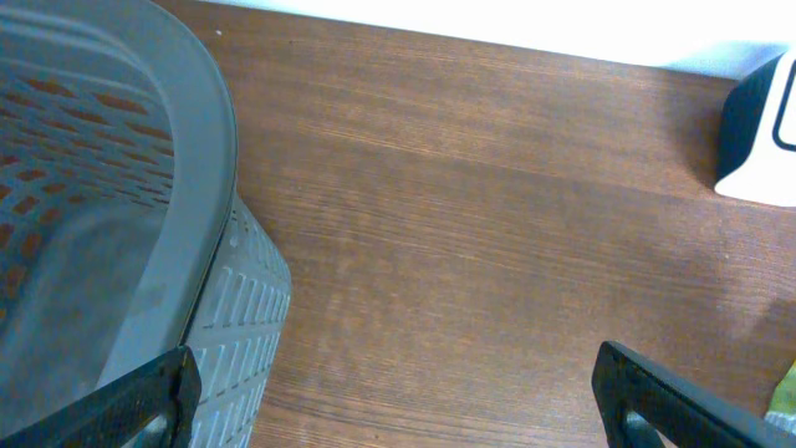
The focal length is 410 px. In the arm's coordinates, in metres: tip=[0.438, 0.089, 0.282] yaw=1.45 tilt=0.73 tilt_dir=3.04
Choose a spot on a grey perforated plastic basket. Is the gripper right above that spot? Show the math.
Grey perforated plastic basket: at (115, 306)
Where the gripper would land: (402, 346)
Offset right in the image ≈ -0.264 m
Offset up in the image ≈ 0.031 m
Image right, in the arm's axes = (cos(yaw), sin(yaw)) = (cos(1.45), sin(1.45)) = (0.121, 0.993)
Image up, in the arm's axes = (-sin(yaw), cos(yaw)) = (-0.993, 0.121)
Move = offset right * image right + offset up * image up = -0.264 * (0.121, 0.993) + 0.031 * (-0.993, 0.121) = (-0.063, -0.258) m
New position = tip + move = (0.438, 0.089) + (-0.063, -0.258) = (0.375, -0.169) m
Distance to move = sqrt((-0.063)^2 + (-0.258)^2) = 0.266 m
Lined up (within 0.02 m)? 0.266 >= 0.02, so no
